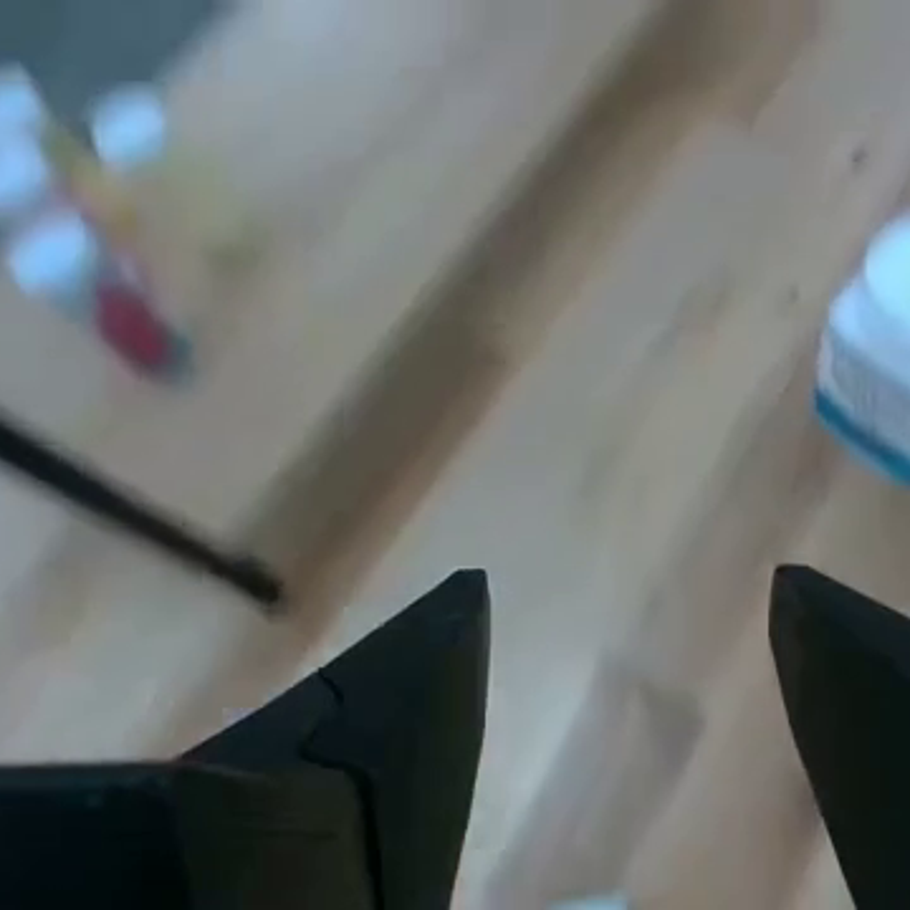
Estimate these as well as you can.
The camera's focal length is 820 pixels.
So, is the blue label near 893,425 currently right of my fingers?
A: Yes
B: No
A

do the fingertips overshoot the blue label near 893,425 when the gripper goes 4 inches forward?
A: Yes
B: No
B

